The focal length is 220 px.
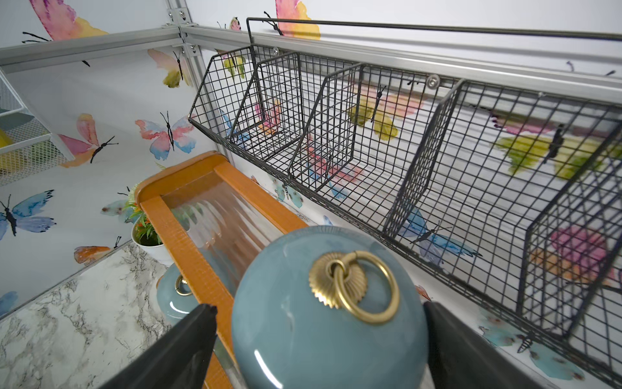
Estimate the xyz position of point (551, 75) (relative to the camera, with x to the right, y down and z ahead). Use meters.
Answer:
(0.200, -0.091, 0.181)

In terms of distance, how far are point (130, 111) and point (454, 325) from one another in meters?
0.688

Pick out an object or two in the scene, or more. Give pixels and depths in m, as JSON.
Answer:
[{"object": "top-tier blue canister", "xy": [329, 312], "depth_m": 0.072}]

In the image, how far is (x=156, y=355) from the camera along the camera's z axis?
67 mm

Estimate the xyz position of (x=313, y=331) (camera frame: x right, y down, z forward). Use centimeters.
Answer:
(0.0, 4.1, 7.0)

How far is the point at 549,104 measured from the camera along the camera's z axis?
192mm

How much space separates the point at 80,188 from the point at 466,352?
2.400 feet

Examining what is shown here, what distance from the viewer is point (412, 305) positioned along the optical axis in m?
0.080

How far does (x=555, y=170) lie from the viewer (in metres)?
0.226

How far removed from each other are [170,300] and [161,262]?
11.72 inches

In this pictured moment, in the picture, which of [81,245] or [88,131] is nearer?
[88,131]

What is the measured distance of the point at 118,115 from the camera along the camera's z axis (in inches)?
19.78

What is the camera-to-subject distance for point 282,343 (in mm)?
70

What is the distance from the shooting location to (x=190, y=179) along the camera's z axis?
26.2 centimetres

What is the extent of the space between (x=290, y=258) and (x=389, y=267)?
0.129 feet

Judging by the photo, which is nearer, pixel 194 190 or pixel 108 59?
pixel 194 190

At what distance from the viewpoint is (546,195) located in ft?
0.788

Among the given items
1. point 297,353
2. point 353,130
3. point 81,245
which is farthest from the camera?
point 81,245
